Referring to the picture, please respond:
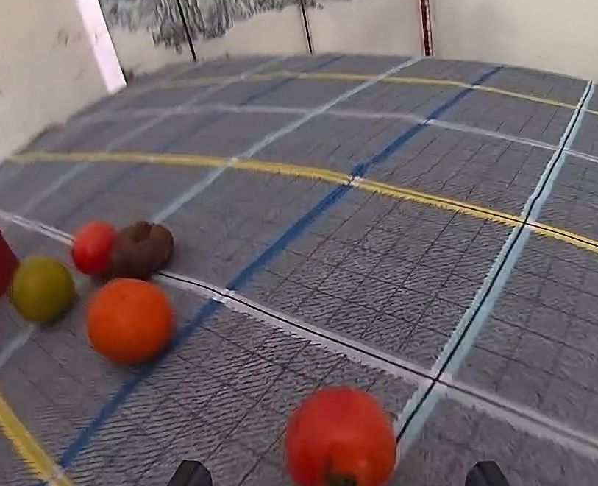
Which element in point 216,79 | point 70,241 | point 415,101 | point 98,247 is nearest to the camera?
point 98,247

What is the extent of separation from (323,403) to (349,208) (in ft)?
0.477

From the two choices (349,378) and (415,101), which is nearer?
(349,378)

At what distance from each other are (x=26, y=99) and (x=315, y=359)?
1916 mm

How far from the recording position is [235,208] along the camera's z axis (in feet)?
0.899

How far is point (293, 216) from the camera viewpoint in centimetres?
25.3

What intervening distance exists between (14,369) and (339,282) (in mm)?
178

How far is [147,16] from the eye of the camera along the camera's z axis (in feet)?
4.897

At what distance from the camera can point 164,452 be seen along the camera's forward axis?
14.5cm

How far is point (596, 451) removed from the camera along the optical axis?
110mm

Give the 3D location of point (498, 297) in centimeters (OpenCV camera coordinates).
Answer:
(8.2, 2.0, 17.3)

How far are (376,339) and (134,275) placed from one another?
134 millimetres

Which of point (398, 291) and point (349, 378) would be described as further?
point (398, 291)

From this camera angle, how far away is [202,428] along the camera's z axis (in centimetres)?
15.1

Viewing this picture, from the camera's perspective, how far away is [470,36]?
751 mm

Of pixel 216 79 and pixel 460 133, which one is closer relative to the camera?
pixel 460 133

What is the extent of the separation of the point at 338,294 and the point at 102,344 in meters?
0.103

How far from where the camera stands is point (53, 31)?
1.559 m

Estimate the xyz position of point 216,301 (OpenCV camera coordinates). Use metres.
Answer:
(-0.038, 0.026, 0.206)

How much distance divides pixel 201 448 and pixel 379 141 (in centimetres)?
24.2

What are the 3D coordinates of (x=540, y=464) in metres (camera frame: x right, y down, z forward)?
(0.075, 0.065, 0.112)

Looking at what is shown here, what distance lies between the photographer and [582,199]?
222 mm

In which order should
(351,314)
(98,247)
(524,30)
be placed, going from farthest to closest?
(524,30), (98,247), (351,314)
